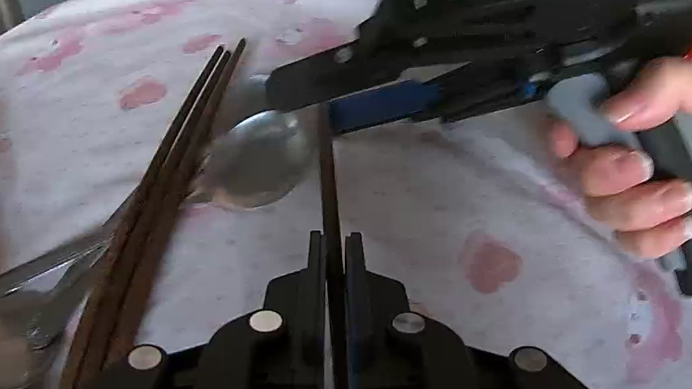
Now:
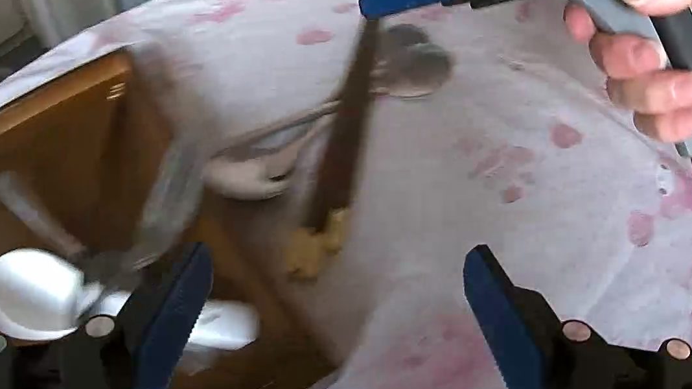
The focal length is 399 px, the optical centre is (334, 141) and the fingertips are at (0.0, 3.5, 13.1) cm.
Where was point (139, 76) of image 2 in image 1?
out of view
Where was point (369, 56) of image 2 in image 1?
[203, 128]
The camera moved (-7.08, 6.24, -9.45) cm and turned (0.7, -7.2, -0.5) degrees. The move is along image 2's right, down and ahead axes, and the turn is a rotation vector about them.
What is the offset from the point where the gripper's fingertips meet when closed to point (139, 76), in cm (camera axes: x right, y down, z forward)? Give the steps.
In image 1: out of view, so can't triangulate
Depth by eye ≈ 25.1 cm
Right of the camera ≈ -13.6 cm
Down from the camera ≈ -4.6 cm
From the fingertips = (right, down, depth) - fingertips = (-13.6, -4.6, 25.1) - (0.0, 3.5, 13.1) = (-13.6, -8.1, 12.0) cm
Would closing now pinch that exact spot? no
